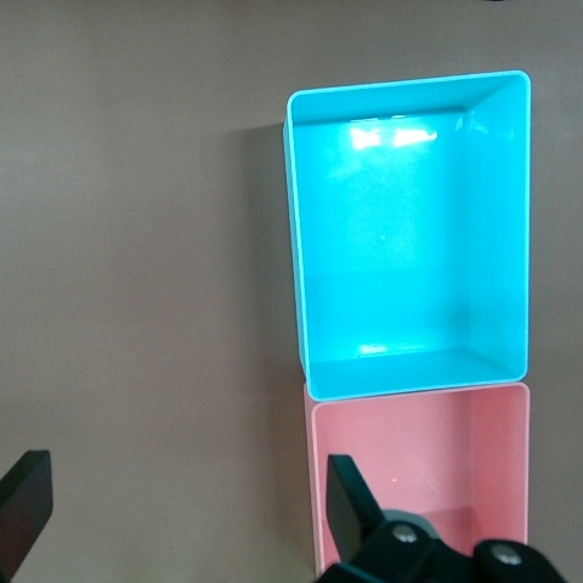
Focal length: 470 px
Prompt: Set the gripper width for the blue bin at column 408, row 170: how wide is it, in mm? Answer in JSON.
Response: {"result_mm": 244}

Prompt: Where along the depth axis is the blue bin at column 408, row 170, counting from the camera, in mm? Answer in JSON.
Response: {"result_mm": 567}

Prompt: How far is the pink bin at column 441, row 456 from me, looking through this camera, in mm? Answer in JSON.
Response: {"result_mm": 620}

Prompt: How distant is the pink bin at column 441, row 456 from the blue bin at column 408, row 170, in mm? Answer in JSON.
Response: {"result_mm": 375}

